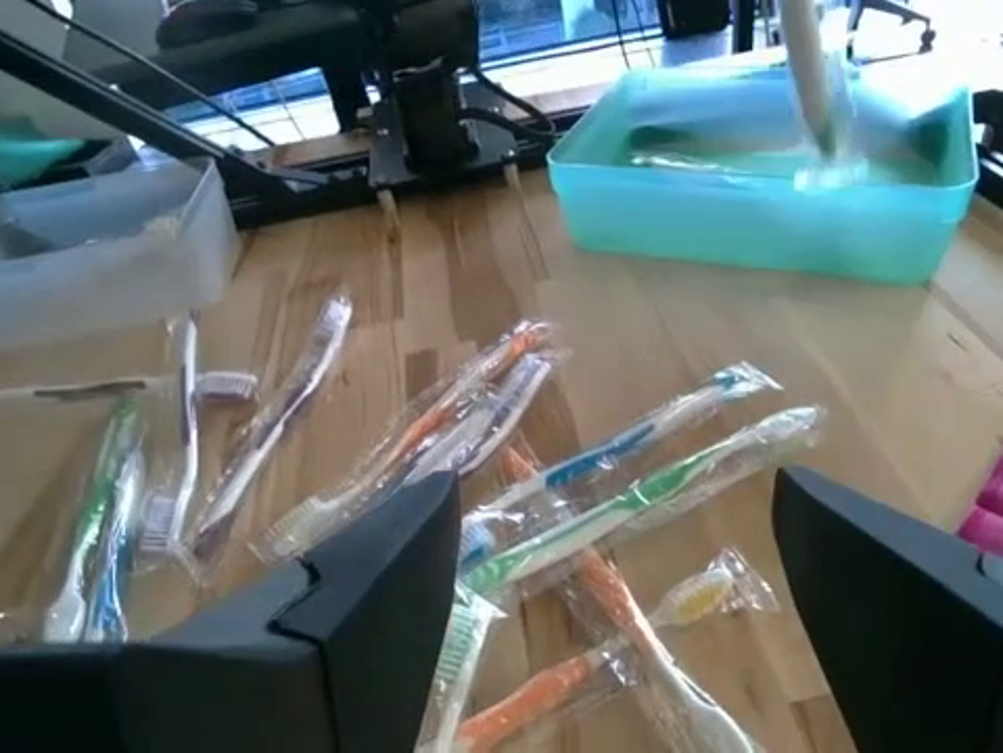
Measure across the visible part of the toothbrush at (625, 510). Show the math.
Actual size ≈ 17.7 cm
Opposite edges: (472, 586), (818, 417)
Apparent size = √((818 - 472)² + (586 - 417)²) = 385 px
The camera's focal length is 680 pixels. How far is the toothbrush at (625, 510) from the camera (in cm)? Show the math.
Distance from the camera = focal length · actual size / apparent size = 680 · 17.7 / 385 = 31.3 cm
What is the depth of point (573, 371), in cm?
38.4
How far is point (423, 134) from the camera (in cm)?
55.7
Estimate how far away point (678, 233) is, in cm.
44.0
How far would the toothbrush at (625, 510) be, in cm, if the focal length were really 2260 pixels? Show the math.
Distance from the camera = focal length · actual size / apparent size = 2260 · 17.7 / 385 = 103.9 cm
